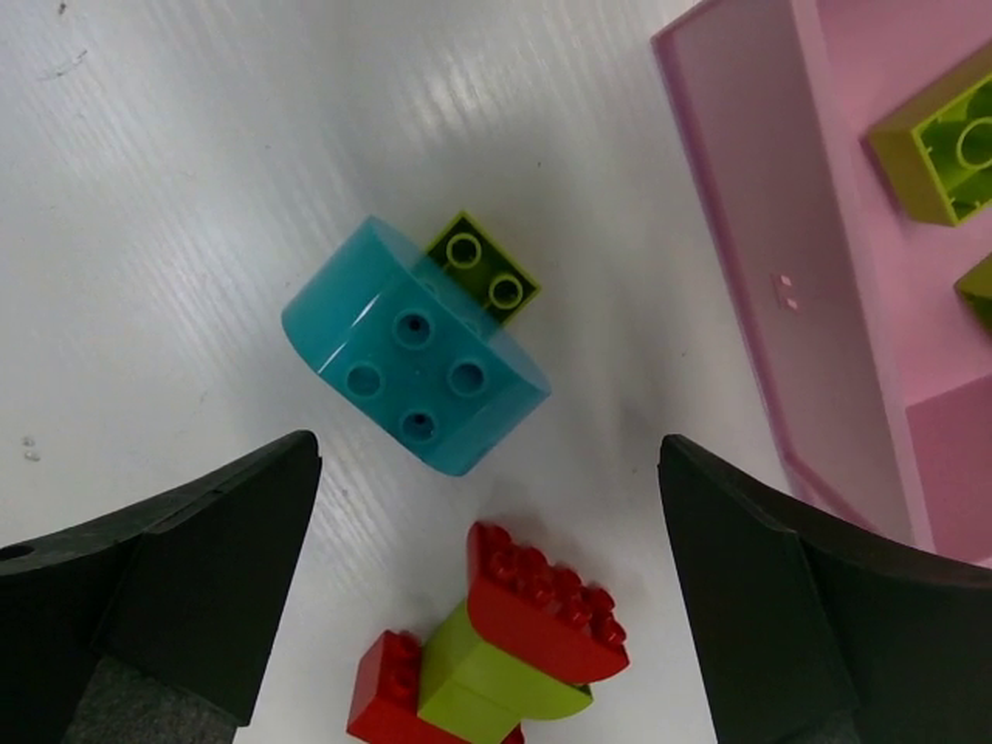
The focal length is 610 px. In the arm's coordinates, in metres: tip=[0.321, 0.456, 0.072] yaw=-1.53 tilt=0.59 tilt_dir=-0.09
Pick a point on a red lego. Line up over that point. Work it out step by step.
Red lego: pixel (532, 608)
Going straight down, the gripper lands at: (485, 445)
Gap right in the picture ≈ 0.015 m
Gap up in the picture ≈ -0.068 m
Picture right, in the arm's axes = (cos(yaw), sin(yaw)) = (cos(-1.53), sin(-1.53)) = (0.041, -0.999)
Picture up, in the arm's axes = (-sin(yaw), cos(yaw)) = (0.999, 0.041)
Move = gap right × picture right + gap up × picture up = 0.015 × (0.041, -0.999) + (-0.068) × (0.999, 0.041) = (-0.067, -0.018) m
Goal = tip + move = (0.321, 0.456) + (-0.067, -0.018) = (0.254, 0.438) m
Distance to move = √((-0.067)² + (-0.018)²) = 0.069 m
Lined up to begin with (within 0.02 m)? 0.069 ≥ 0.02, so no
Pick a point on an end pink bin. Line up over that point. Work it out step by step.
End pink bin: pixel (873, 360)
Going straight down, the gripper lands at: (485, 445)
Gap right in the picture ≈ 0.079 m
Gap up in the picture ≈ 0.026 m
Picture right, in the arm's axes = (cos(yaw), sin(yaw)) = (cos(-1.53), sin(-1.53)) = (0.041, -0.999)
Picture up, in the arm's axes = (-sin(yaw), cos(yaw)) = (0.999, 0.041)
Move = gap right × picture right + gap up × picture up = 0.079 × (0.041, -0.999) + 0.026 × (0.999, 0.041) = (0.029, -0.078) m
Goal = tip + move = (0.321, 0.456) + (0.029, -0.078) = (0.350, 0.378) m
Distance to move = √(0.029² + (-0.078)²) = 0.083 m
Lined up to begin with (within 0.02 m)? 0.083 ≥ 0.02, so no
